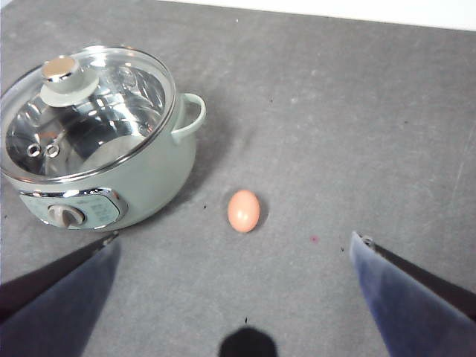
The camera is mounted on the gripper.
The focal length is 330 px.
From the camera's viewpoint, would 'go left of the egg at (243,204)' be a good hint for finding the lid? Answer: Yes
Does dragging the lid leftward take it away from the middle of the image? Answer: Yes
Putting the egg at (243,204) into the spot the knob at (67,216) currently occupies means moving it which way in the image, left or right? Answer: Left
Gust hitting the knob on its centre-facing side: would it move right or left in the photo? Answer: Left
